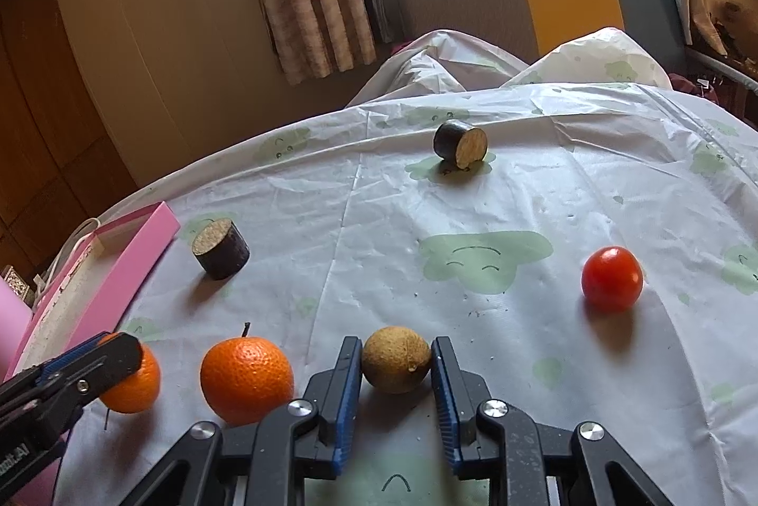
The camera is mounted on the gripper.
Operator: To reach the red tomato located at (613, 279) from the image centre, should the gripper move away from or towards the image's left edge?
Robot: away from
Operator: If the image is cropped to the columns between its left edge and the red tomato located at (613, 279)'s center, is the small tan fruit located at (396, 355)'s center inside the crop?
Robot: yes
